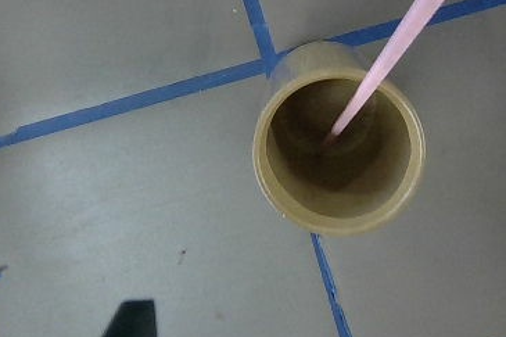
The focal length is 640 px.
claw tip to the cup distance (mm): 208
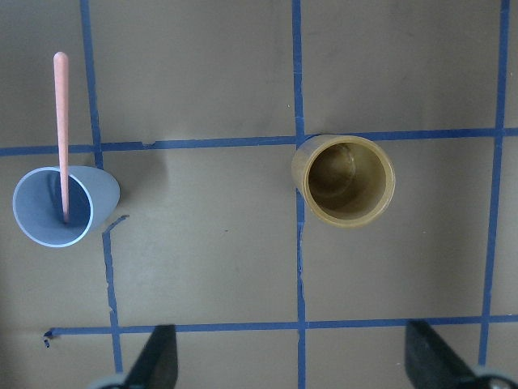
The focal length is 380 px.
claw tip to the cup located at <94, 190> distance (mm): 287
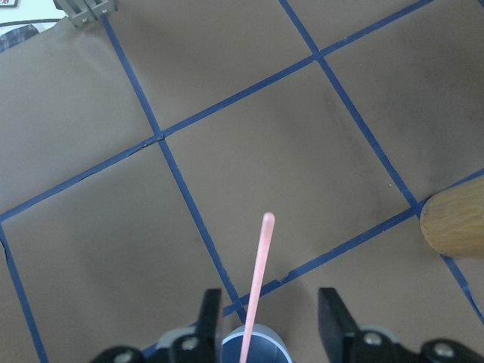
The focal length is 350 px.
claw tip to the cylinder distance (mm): 273
